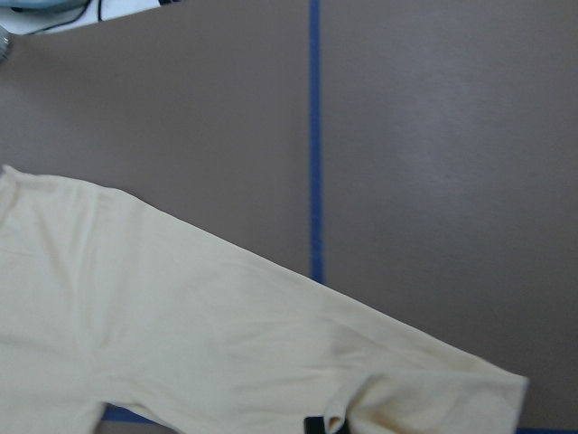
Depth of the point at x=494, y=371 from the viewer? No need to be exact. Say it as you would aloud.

twenty-six centimetres

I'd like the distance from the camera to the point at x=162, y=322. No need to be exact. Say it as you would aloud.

thirty-three centimetres

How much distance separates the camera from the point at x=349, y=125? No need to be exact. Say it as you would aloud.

thirty-four centimetres

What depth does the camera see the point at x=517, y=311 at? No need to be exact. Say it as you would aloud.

twenty-seven centimetres

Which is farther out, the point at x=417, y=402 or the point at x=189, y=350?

the point at x=189, y=350

